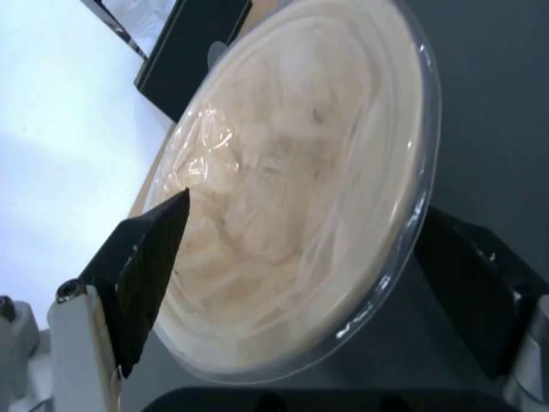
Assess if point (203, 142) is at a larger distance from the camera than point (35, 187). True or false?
false

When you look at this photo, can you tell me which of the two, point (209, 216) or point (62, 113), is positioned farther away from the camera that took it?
point (62, 113)

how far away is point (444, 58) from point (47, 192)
65.7 cm

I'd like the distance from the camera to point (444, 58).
15.7 cm

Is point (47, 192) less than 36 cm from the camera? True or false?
false

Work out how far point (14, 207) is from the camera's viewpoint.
51.5 cm

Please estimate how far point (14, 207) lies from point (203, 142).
53.2 cm

